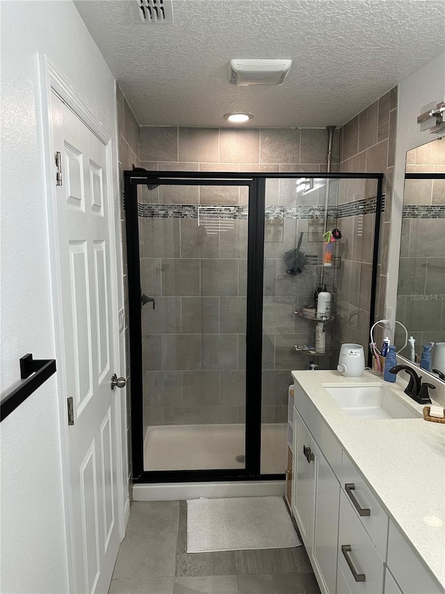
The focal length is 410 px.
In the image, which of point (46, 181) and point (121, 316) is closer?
point (46, 181)

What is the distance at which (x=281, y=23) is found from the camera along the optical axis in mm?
1538

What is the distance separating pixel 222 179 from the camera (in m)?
2.41

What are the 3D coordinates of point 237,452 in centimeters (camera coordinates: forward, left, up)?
(273, -10, -104)

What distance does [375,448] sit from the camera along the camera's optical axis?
1.42 metres

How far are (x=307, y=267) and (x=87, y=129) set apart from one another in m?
1.49

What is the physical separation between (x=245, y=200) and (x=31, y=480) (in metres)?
1.87

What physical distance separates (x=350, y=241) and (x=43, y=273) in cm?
189

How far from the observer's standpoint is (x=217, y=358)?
2.71 m

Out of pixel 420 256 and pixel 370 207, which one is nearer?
pixel 420 256

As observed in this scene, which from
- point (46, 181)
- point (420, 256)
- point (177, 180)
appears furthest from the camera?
point (177, 180)

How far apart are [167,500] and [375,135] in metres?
2.58

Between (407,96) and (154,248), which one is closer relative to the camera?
(407,96)

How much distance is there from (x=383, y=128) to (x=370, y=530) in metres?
2.05

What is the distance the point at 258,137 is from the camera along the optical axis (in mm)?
3070

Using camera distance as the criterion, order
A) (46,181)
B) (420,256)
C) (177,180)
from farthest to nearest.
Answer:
1. (177,180)
2. (420,256)
3. (46,181)

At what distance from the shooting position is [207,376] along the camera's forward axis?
9.00ft

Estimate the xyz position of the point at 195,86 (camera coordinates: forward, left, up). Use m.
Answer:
(2.20, 0.15, 1.12)

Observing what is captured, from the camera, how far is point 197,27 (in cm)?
156

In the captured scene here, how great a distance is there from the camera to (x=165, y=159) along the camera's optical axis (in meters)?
3.06

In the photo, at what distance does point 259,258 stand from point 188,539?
164 centimetres

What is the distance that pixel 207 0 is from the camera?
1376 mm

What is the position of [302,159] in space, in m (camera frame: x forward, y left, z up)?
(3.11, -0.61, 1.04)
